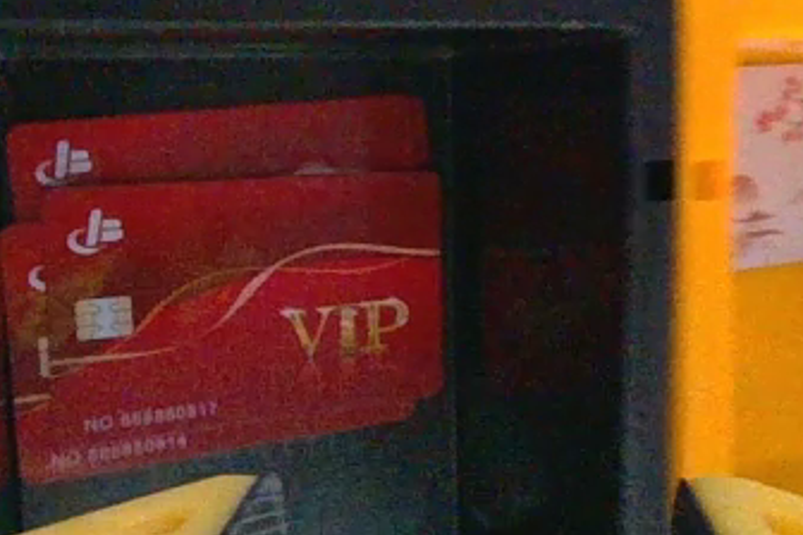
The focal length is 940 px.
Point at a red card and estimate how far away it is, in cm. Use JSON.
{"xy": [366, 134], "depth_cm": 21.2}
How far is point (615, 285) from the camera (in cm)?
16.0
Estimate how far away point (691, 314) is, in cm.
16.1
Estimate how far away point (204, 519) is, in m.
0.079
